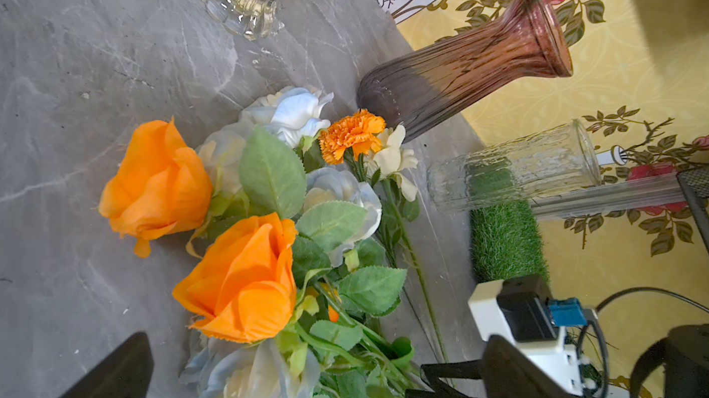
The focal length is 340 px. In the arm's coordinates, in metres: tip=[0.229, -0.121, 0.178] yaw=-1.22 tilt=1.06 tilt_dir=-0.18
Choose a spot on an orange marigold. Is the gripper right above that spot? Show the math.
Orange marigold: at (351, 134)
Going straight down, the gripper lands at: (130, 327)
Error right in the picture ≈ 0.167 m
Error up in the picture ≈ 0.166 m
Picture right, in the arm's axes = (cos(yaw), sin(yaw)) = (cos(-1.22), sin(-1.22)) = (0.344, -0.939)
Picture up, in the arm's axes = (-sin(yaw), cos(yaw)) = (0.939, 0.344)
Move = error right * picture right + error up * picture up = 0.167 * (0.344, -0.939) + 0.166 * (0.939, 0.344) = (0.213, -0.100) m
Target = tip + move = (0.229, -0.121) + (0.213, -0.100) = (0.442, -0.221) m
Length of the move = sqrt(0.213^2 + (-0.100)^2) = 0.235 m
Lined up (within 0.02 m)? 0.235 >= 0.02, so no
